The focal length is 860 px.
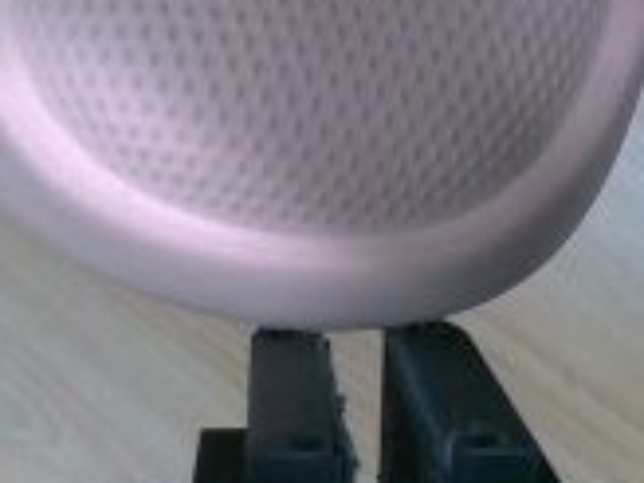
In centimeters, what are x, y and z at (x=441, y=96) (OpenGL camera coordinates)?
(1.3, 1.5, -9.3)

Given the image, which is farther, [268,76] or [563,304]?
[563,304]

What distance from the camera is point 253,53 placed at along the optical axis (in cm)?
9.0

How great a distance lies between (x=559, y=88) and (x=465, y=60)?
0.011 m

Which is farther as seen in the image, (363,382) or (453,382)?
(363,382)

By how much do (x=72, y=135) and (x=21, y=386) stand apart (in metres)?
0.234

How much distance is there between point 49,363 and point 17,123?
229 millimetres

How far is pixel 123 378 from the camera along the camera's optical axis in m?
0.304

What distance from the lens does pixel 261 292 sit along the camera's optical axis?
0.093 m

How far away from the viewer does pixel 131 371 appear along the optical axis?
0.999ft

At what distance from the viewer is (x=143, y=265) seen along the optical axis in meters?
0.092

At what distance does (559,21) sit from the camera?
0.095m

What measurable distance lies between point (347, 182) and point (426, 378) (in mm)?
23

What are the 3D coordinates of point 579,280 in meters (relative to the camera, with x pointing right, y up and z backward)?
(0.094, -0.015, -0.319)

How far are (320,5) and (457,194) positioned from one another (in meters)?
0.025

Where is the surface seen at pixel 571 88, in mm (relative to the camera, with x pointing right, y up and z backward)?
(27, 17, -97)

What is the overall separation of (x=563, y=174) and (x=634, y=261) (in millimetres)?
241

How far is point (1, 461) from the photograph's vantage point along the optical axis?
299mm

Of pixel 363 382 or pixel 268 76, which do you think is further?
pixel 363 382

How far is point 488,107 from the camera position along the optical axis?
3.71 inches

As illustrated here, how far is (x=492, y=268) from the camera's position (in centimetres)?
9.6
